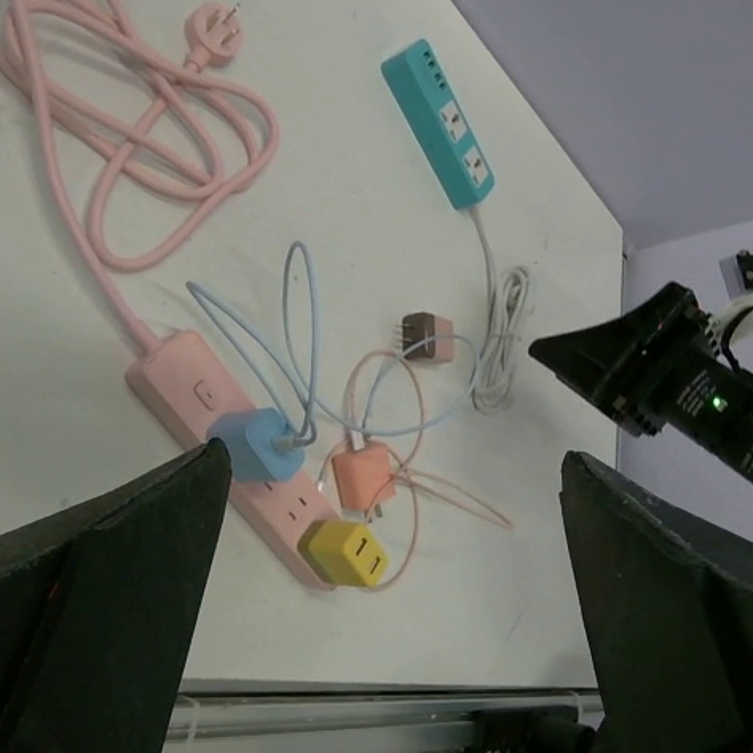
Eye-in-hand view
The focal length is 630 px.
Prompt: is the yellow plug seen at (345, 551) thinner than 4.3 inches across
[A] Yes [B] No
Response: A

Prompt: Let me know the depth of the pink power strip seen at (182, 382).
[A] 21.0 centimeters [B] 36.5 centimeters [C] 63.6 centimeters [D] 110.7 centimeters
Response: B

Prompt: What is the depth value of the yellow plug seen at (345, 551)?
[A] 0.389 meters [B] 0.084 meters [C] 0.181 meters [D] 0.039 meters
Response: A

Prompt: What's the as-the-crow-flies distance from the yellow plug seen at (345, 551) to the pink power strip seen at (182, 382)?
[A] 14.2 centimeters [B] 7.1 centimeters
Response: A

